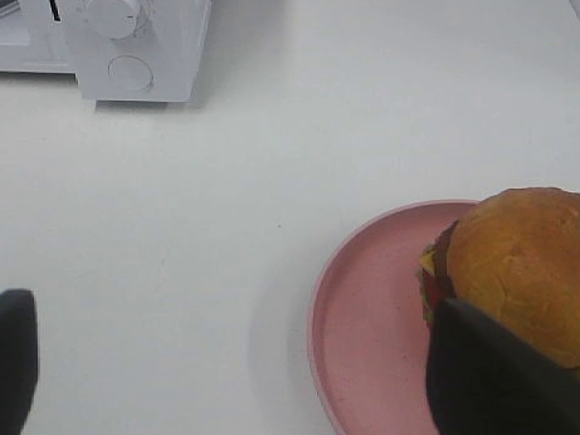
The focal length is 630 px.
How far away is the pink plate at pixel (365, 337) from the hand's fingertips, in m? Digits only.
0.269
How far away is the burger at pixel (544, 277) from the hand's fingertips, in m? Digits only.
0.226
